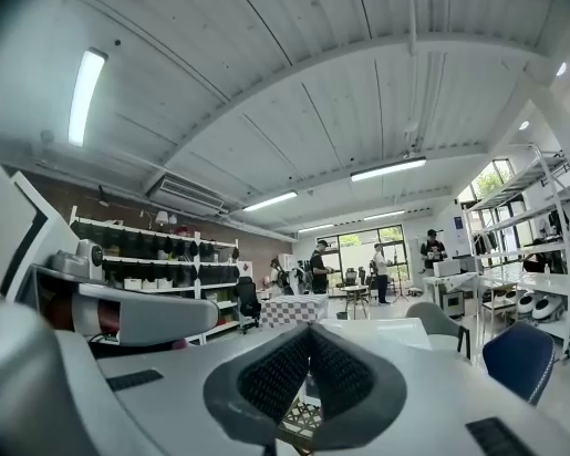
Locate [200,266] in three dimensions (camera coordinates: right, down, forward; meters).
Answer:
(-1.574, 0.684, 2.956)

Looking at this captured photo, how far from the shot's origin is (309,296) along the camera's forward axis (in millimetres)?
2259

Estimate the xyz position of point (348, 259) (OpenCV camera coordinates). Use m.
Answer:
(1.884, 0.944, 4.710)

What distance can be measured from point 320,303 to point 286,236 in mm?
3500

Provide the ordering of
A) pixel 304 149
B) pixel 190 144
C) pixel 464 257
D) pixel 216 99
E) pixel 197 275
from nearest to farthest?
pixel 216 99, pixel 190 144, pixel 304 149, pixel 197 275, pixel 464 257

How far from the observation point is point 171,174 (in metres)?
2.515

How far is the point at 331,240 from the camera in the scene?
16.338ft

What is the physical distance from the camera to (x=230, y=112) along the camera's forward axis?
1.581m

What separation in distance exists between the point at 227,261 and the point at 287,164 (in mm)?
2370

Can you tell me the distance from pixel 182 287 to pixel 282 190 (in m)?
2.598

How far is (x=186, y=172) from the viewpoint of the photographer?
2719 millimetres

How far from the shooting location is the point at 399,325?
446 millimetres

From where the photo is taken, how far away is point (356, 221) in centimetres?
481.8

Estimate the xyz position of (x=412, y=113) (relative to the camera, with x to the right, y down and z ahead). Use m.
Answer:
(1.570, -1.534, 1.564)

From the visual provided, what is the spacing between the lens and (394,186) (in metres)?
3.390

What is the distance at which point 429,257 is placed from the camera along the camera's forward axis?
102.49 inches

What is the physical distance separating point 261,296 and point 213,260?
154.1cm

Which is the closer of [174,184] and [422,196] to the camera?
[174,184]

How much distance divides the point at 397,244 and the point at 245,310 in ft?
14.546

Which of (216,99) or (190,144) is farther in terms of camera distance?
(190,144)

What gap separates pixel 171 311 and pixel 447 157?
3539mm

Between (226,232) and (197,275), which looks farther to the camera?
(226,232)

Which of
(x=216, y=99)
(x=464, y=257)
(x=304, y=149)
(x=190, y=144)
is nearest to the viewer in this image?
(x=216, y=99)
